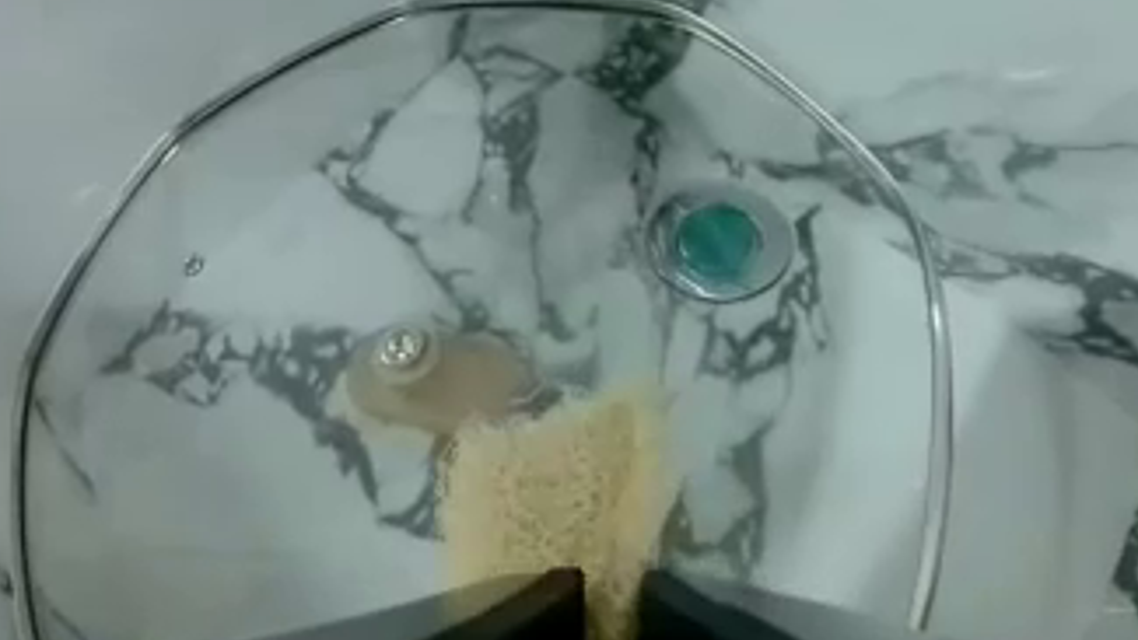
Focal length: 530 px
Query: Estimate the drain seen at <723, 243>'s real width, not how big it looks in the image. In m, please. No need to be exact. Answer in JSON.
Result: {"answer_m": 0.06}
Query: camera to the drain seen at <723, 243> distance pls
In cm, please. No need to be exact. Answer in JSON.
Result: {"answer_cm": 21}
